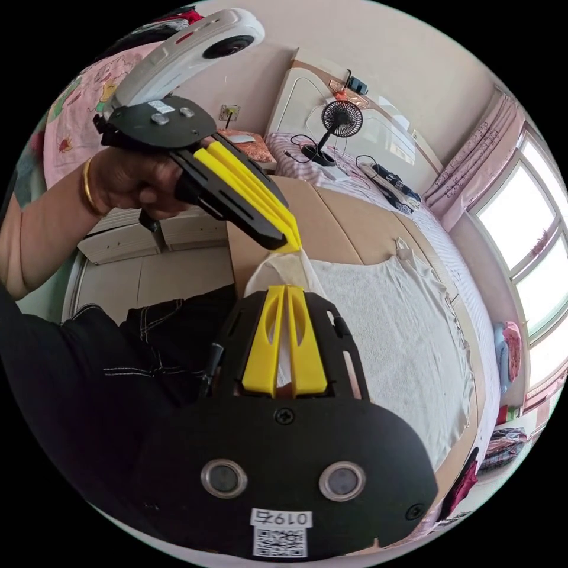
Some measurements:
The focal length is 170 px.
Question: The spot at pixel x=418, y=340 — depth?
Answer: The z-distance from the camera to the spot at pixel x=418, y=340 is 28.6 cm.

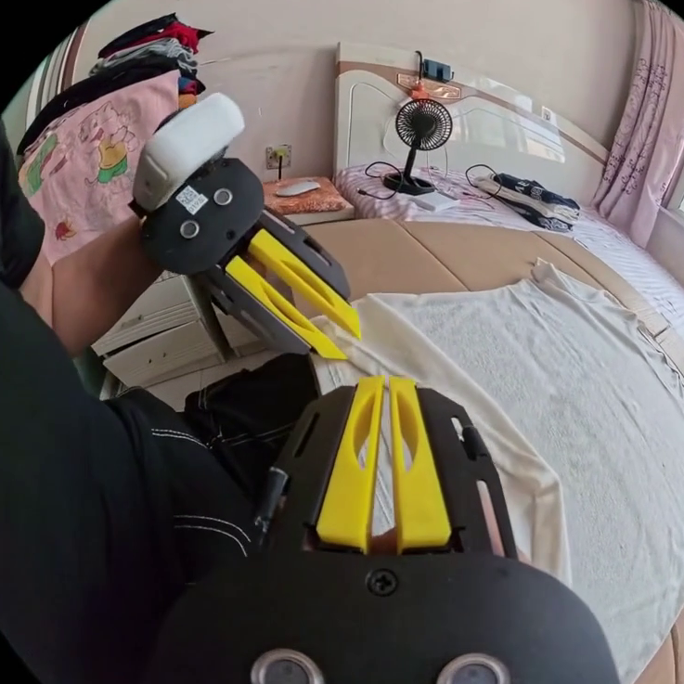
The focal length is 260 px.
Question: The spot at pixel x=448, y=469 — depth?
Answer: The z-distance from the camera to the spot at pixel x=448, y=469 is 6.6 cm.

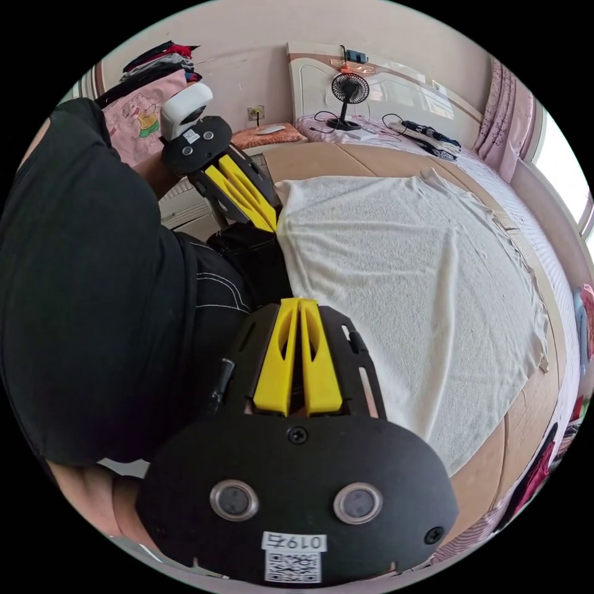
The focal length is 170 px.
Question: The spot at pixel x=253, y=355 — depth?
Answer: The z-distance from the camera to the spot at pixel x=253, y=355 is 7.6 cm.

